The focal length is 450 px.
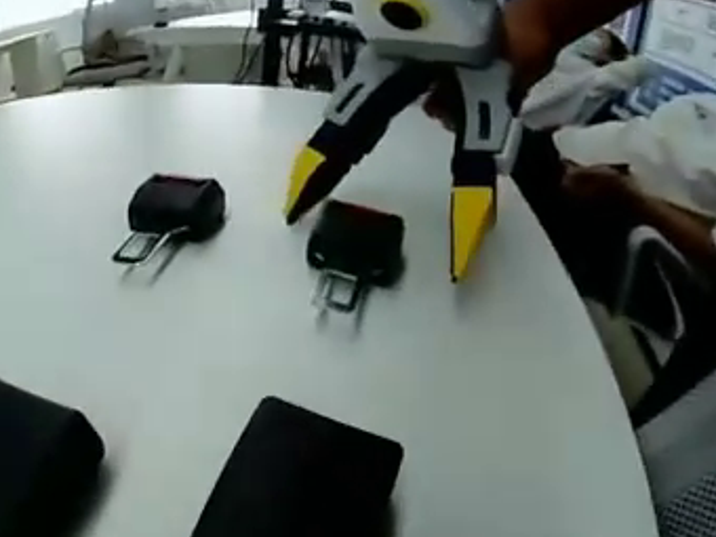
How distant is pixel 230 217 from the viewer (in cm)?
28.1

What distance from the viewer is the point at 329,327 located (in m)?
0.212

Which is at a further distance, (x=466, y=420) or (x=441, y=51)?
(x=441, y=51)

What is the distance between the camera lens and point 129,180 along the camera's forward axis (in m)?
0.313

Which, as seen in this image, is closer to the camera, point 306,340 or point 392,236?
point 306,340

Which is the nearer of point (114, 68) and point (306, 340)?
point (306, 340)

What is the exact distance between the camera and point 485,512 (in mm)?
147

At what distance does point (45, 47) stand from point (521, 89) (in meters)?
4.096

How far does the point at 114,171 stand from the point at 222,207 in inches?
5.16

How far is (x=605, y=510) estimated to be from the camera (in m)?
0.156

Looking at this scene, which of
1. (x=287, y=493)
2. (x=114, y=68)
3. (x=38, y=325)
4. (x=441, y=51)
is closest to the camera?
(x=287, y=493)

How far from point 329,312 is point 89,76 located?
231.7cm

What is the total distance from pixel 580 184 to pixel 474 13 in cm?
80.0

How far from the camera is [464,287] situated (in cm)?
26.2

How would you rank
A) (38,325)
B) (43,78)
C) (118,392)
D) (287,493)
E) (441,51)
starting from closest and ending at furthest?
(287,493), (118,392), (38,325), (441,51), (43,78)

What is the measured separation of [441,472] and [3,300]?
0.781 feet

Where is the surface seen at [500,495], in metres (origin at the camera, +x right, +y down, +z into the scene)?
(0.061, 0.084, 0.154)

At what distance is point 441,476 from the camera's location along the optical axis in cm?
15.7

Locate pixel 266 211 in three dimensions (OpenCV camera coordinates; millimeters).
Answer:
(-60, -39, 293)

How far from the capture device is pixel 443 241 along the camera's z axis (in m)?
0.303

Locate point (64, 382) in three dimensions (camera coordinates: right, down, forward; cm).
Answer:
(-12.4, 4.5, 15.5)

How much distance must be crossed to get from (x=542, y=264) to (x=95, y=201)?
32.5cm

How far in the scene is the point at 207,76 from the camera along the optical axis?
2088 mm
